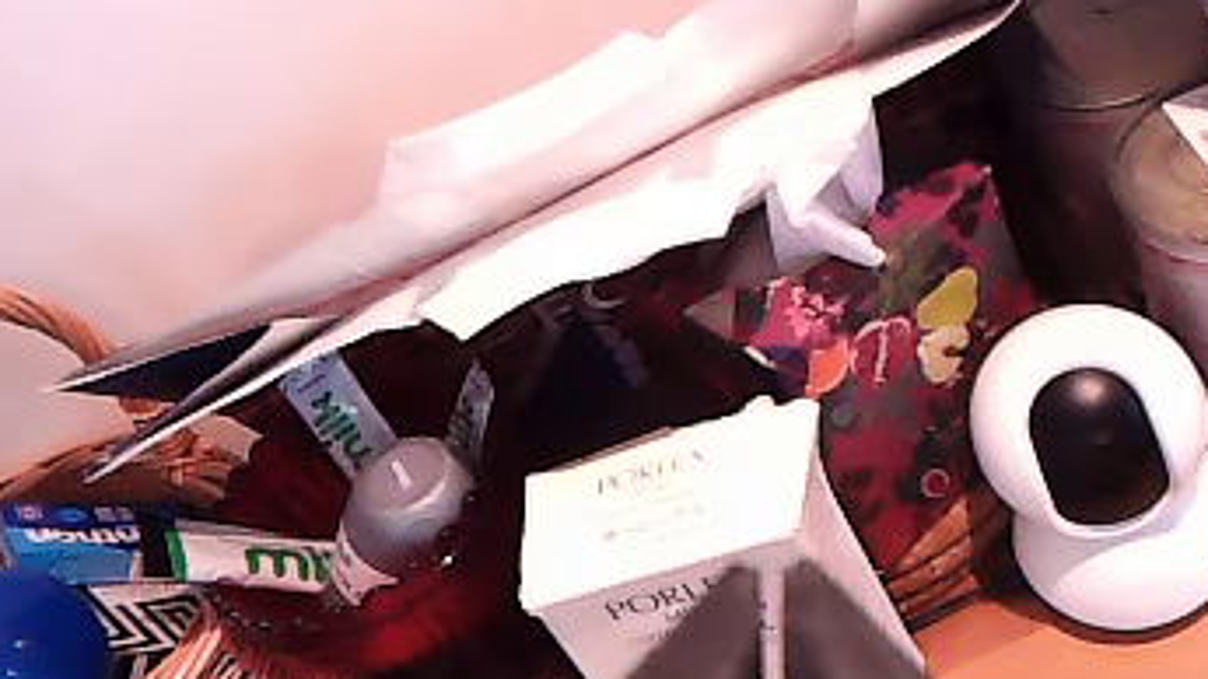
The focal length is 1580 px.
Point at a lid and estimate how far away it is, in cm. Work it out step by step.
Pixel: (1125, 36)
Edge pixels: (1037, 53), (1203, 10)
Size in pixels = √((1203 − 1037)² + (53 − 10)²) = 171 px
True size ≈ 6.8 cm
Distance = focal length × true size / size in pixels = 1580 × 6.8 / 171 = 62.8 cm
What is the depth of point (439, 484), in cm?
60.2
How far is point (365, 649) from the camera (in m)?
0.634
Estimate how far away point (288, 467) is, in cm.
66.4
